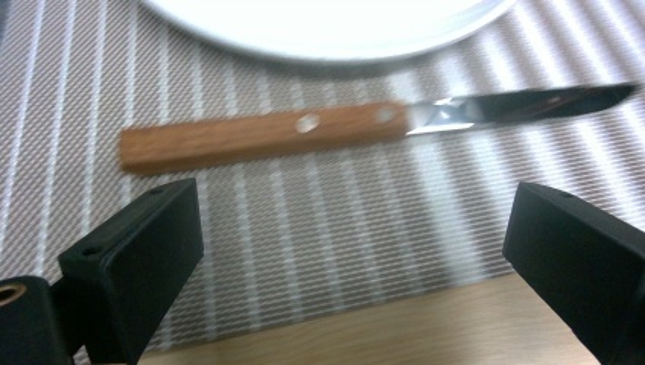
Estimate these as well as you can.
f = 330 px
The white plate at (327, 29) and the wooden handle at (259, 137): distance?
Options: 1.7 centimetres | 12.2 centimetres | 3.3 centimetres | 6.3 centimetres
6.3 centimetres
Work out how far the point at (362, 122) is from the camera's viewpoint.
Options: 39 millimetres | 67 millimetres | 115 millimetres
115 millimetres
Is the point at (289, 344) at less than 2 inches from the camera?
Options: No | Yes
No
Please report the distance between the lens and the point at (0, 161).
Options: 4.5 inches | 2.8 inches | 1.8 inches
4.5 inches
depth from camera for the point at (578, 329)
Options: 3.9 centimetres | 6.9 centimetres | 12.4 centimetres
6.9 centimetres
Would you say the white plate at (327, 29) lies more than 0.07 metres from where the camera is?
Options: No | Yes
Yes
